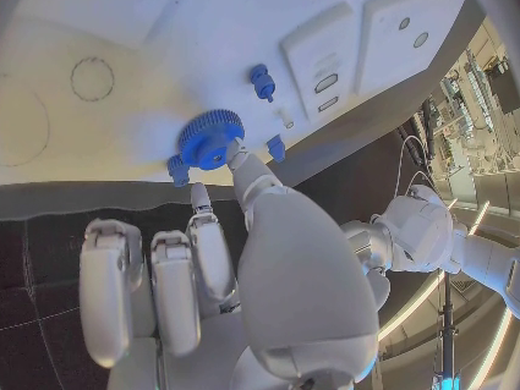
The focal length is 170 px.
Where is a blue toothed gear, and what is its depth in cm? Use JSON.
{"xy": [203, 143], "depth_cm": 13.0}
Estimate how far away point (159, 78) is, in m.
0.074
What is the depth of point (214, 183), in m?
0.272
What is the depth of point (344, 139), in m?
0.333
